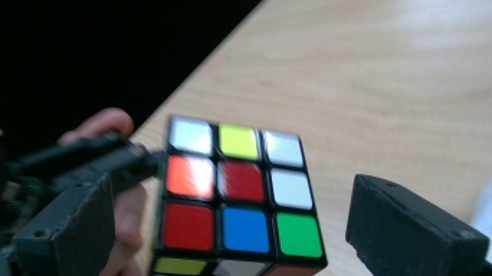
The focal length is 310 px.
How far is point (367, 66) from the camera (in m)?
0.293
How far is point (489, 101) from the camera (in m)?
0.206
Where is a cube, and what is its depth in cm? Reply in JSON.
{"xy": [235, 201], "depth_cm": 11.8}
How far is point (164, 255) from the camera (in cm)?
10.4
